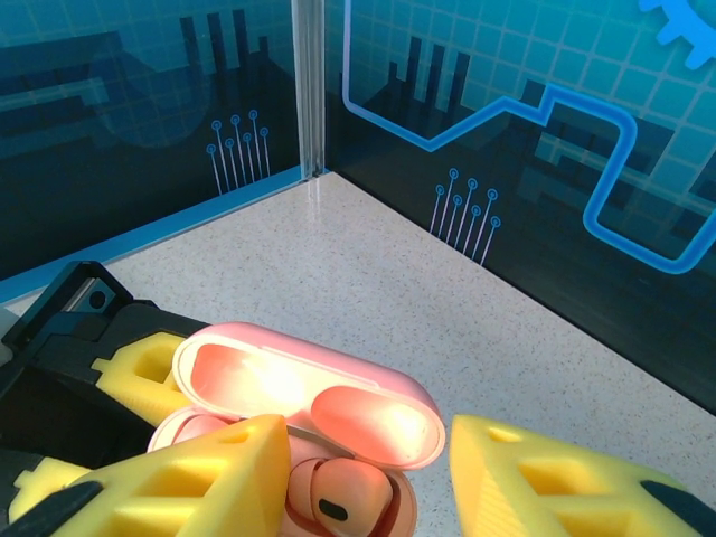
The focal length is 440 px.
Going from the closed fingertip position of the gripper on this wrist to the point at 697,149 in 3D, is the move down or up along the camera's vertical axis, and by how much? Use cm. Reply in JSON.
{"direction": "up", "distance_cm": 16.0}

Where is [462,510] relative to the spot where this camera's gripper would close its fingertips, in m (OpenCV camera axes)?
(0.019, 0.011, -0.009)

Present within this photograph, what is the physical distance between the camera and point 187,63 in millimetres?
672

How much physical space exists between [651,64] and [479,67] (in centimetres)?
20.5

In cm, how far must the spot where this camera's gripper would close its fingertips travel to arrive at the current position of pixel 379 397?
0.9

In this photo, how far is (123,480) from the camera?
6.5 centimetres

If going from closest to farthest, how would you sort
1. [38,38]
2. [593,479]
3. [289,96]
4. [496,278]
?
[593,479]
[38,38]
[496,278]
[289,96]

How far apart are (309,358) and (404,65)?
0.671m

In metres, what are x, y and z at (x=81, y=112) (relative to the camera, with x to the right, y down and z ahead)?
(-0.392, -0.226, 0.610)

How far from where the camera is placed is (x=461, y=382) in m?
0.553

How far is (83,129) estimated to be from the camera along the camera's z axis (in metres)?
0.623

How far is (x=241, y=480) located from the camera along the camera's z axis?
0.216 feet

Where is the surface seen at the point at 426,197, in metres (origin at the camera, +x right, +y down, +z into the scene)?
(0.115, -0.129, 0.751)

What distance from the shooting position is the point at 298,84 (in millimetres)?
818

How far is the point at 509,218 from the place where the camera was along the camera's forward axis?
0.644 metres

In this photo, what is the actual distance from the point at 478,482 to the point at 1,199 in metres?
0.753

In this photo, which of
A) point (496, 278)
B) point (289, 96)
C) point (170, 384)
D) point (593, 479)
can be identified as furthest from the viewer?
point (289, 96)

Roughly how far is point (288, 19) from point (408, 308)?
53.2 centimetres

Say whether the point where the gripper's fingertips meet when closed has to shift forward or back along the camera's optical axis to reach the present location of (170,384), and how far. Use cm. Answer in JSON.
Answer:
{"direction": "forward", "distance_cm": 2.0}

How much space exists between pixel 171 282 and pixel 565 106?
58.5cm

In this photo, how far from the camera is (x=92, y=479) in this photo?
65 millimetres

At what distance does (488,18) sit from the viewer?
0.541 meters

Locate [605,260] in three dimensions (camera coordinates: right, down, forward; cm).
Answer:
(31.7, -1.7, 55.9)

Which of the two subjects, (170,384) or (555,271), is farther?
(555,271)

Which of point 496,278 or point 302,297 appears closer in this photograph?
point 302,297

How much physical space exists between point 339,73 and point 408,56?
171 millimetres

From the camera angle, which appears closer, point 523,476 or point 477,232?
point 523,476
